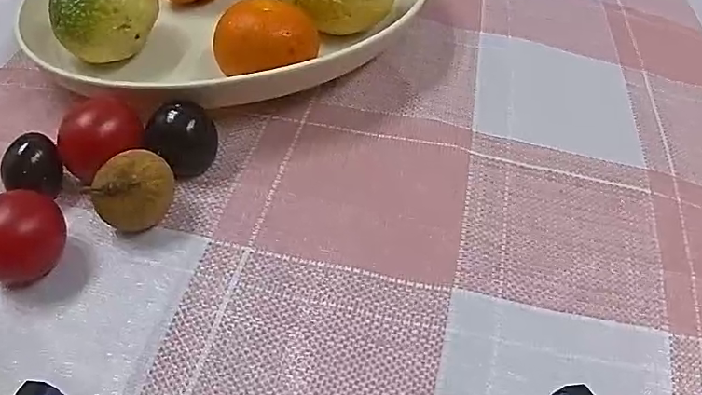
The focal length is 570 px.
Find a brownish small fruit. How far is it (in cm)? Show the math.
Pixel: (131, 192)
Endpoints: (104, 220), (164, 160)
Span in the image = sqrt((164 - 104)^2 + (220 - 160)^2) = 85 px
Real span: about 2.6 cm
Distance = focal length * real span / span in the image = 570 * 2.6 / 85 = 17.4 cm
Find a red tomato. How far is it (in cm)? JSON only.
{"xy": [18, 234], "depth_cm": 15.1}
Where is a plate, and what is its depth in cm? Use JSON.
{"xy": [173, 66], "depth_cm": 23.1}
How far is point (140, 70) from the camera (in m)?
0.23
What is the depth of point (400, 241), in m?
0.17
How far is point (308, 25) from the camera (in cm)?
20.3
